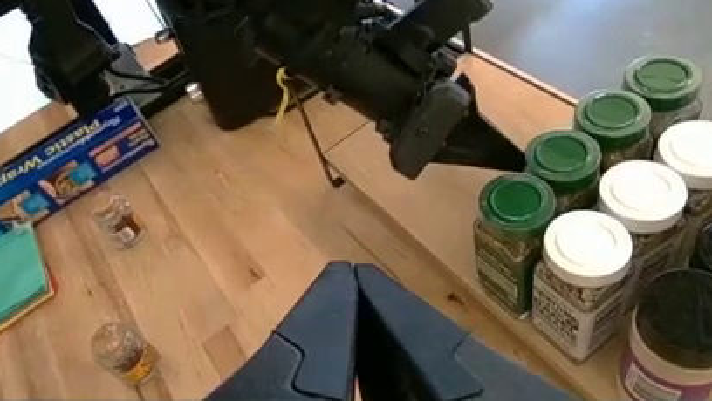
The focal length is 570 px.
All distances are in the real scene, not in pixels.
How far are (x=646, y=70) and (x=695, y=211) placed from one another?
10.6 centimetres

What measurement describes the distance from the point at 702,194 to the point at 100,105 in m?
0.653

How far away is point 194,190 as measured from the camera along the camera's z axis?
2.128ft

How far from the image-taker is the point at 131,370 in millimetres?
491

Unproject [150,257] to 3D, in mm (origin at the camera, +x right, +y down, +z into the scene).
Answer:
(-225, 62, 599)

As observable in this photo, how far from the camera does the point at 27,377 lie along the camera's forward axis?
535 millimetres

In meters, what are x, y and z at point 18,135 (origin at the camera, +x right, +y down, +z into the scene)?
(-0.508, -0.098, 0.797)

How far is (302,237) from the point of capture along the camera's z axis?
0.570 meters

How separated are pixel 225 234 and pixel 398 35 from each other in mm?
320

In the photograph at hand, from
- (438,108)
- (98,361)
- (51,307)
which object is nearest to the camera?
(438,108)

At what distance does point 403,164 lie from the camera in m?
0.319

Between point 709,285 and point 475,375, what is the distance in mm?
281

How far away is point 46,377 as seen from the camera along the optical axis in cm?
53.0

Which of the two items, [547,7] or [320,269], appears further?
[547,7]

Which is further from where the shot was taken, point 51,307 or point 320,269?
point 51,307

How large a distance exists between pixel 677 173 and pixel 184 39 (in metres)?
0.484

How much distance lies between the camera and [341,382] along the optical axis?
6.3 centimetres

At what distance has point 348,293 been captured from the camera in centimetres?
8.9

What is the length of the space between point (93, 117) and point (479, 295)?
51.4 cm

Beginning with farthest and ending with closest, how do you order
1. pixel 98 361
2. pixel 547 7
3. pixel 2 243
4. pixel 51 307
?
pixel 547 7, pixel 2 243, pixel 51 307, pixel 98 361

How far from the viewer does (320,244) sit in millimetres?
561

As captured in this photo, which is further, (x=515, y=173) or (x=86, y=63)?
(x=86, y=63)

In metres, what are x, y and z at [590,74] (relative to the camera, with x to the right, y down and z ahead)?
(0.692, -0.378, 1.745)
